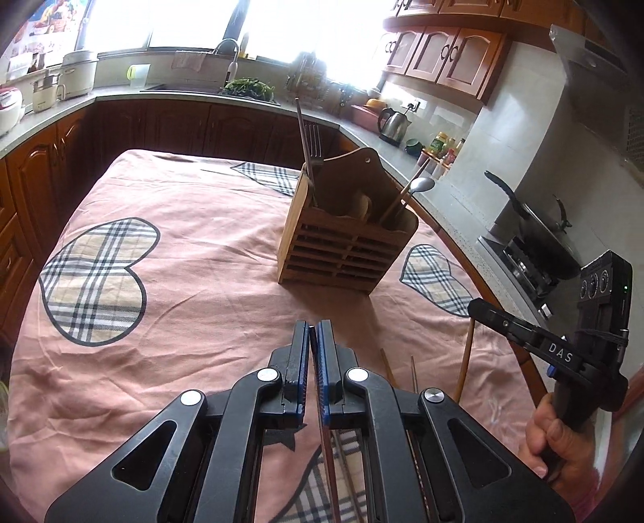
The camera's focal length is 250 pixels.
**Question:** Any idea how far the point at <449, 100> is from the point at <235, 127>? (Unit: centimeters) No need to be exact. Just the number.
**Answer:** 126

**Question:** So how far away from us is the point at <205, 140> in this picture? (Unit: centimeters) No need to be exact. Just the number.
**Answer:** 111

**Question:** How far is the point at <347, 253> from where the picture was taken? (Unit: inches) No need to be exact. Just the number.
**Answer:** 12

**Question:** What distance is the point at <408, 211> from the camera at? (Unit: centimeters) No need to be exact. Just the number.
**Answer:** 30

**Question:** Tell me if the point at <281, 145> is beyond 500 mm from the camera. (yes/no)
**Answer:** Yes.

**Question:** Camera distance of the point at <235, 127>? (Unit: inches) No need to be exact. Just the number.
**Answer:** 44

